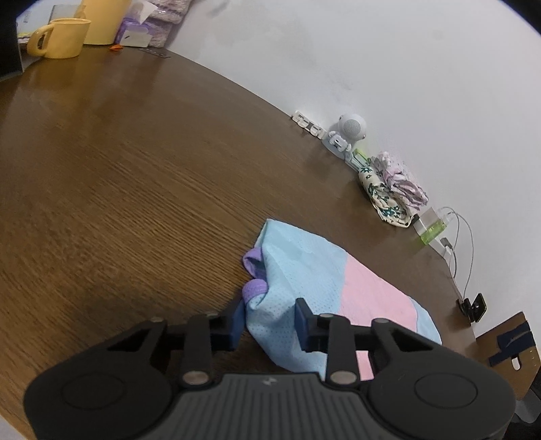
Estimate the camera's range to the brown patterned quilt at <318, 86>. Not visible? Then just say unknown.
unknown
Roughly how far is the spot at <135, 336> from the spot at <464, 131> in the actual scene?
93.2 centimetres.
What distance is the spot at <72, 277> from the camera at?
11.9 centimetres.
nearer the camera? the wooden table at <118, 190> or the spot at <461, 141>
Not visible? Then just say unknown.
The wooden table at <118, 190>.
